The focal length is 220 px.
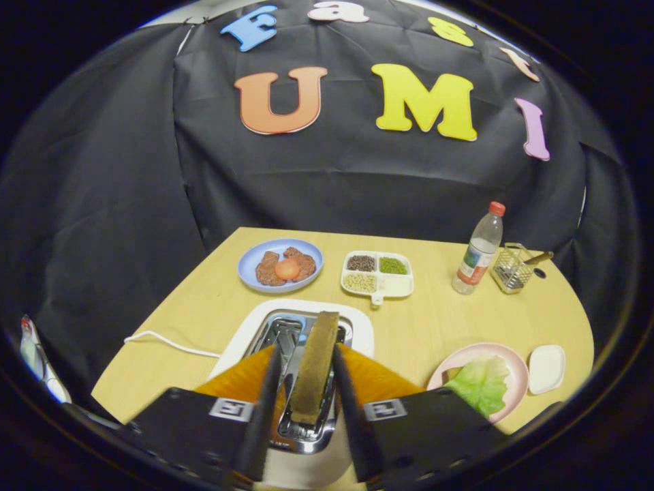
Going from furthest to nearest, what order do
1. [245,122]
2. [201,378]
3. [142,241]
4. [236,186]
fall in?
[236,186], [245,122], [142,241], [201,378]

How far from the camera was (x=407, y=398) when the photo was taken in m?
0.06

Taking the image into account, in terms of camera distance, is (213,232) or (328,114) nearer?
(328,114)

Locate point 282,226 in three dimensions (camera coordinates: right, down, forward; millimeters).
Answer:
(-160, -78, 780)

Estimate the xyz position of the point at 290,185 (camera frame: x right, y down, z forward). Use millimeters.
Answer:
(-119, -228, 699)

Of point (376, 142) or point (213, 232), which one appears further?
point (213, 232)

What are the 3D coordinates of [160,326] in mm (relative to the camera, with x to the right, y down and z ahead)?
(-326, 184, 308)

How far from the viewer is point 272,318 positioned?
191mm

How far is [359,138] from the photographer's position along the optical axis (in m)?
0.61

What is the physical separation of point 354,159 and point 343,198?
15.5 cm

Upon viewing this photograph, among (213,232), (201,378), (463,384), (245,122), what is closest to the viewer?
(463,384)

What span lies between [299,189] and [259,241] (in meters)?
0.24

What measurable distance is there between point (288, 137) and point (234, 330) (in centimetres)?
63.5

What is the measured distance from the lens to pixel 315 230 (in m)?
0.78

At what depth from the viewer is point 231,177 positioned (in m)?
0.66

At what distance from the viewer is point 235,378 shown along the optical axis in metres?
0.09

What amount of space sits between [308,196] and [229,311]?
1.626 feet

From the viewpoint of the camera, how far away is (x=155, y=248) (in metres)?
0.56

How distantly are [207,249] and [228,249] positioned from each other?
0.29 metres

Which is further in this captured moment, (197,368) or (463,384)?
(197,368)

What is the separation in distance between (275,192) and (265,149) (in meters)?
0.17

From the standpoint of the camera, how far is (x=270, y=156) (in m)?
0.65

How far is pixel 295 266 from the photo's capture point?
473mm
